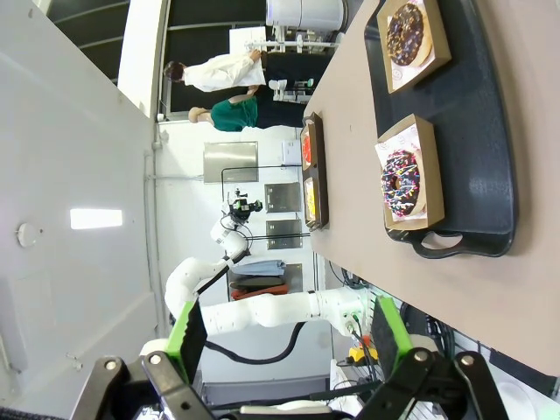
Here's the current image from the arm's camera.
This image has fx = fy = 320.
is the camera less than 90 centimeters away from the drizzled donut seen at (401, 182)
yes
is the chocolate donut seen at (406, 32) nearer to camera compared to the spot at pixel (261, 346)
yes
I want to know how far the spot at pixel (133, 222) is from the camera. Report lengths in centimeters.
348.8 centimeters
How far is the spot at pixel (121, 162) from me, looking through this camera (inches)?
127.0 inches
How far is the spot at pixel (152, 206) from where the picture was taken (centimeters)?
404.7 centimeters
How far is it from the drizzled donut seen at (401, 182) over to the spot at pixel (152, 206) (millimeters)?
4126 millimeters
